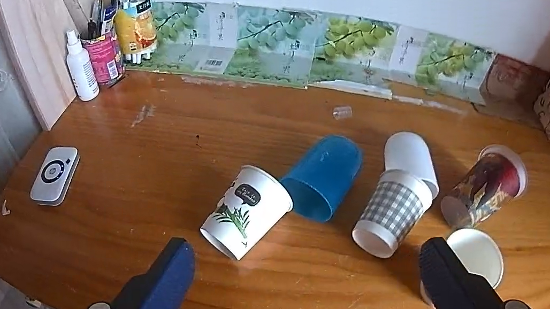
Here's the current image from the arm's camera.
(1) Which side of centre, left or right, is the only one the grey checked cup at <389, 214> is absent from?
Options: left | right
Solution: left
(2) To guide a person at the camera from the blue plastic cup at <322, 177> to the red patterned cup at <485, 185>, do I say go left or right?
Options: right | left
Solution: right
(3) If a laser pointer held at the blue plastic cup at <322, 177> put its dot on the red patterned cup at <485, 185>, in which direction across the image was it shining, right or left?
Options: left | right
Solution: right
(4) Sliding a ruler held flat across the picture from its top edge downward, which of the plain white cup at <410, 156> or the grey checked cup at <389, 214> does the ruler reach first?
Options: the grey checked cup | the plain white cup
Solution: the plain white cup
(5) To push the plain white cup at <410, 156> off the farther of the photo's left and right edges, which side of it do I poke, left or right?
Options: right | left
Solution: right
